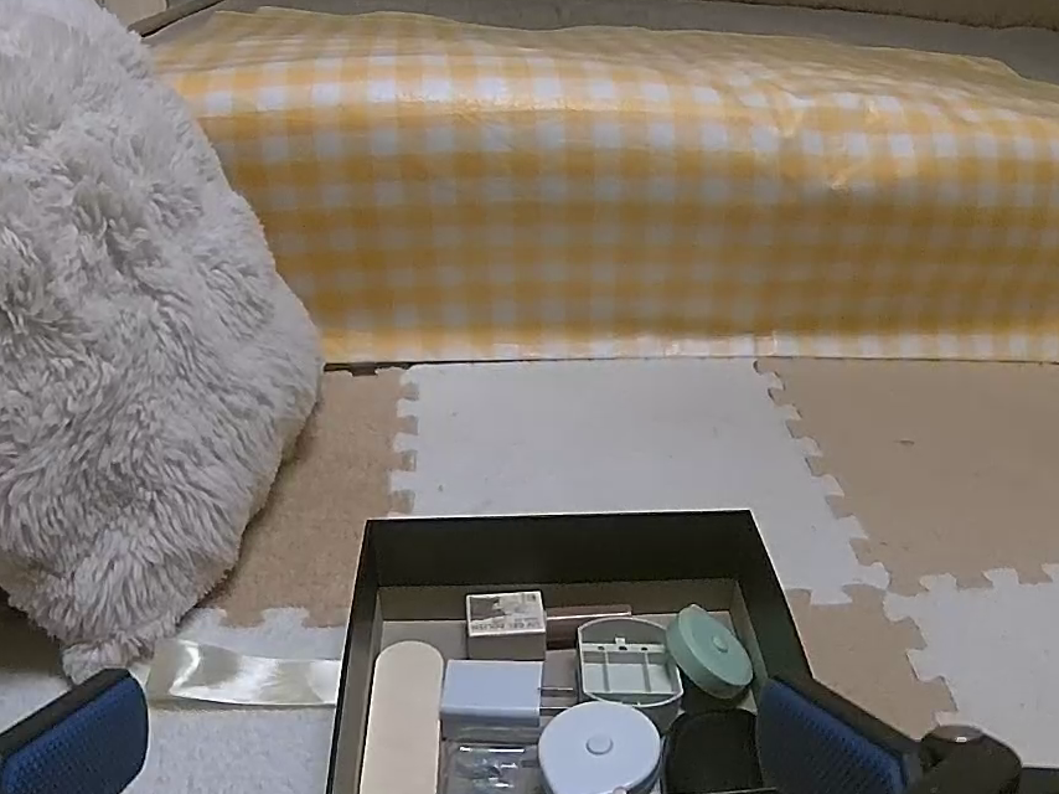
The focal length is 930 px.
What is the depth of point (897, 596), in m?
0.490
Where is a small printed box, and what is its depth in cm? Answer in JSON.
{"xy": [505, 613], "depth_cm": 46.7}
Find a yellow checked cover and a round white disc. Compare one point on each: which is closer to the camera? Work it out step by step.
Yellow checked cover: pixel (654, 191), depth ~ 63.8 cm
Round white disc: pixel (600, 749), depth ~ 37.1 cm
Comparison: 37.1 < 63.8
Closer: round white disc
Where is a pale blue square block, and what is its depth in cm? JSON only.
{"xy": [489, 690], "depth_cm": 42.0}
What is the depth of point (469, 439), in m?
0.651
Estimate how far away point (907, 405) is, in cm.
66.6
